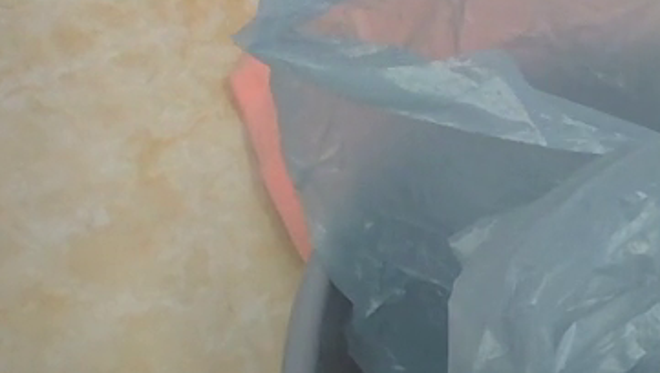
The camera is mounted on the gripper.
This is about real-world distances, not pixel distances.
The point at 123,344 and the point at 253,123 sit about 6.5 inches from each other.
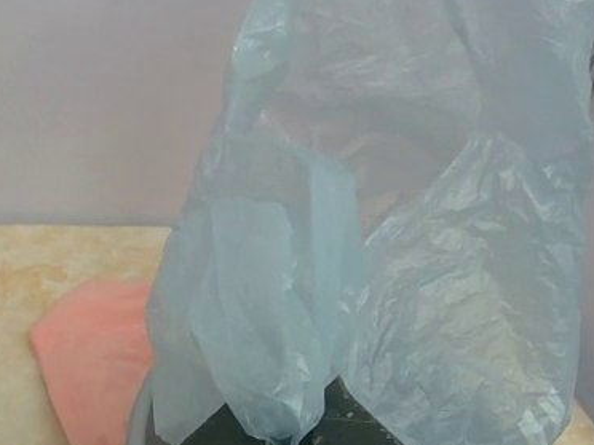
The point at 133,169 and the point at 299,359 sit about 29.5 inches from each other.
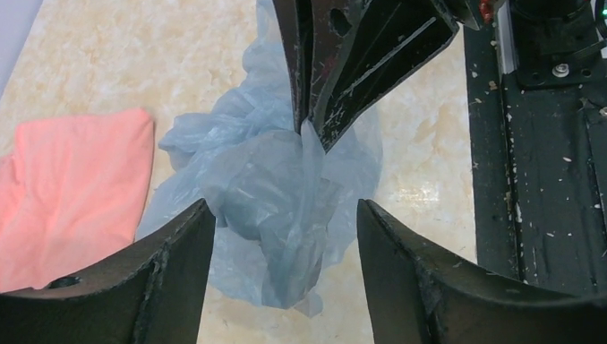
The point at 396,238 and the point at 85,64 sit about 24.7 inches from each other.
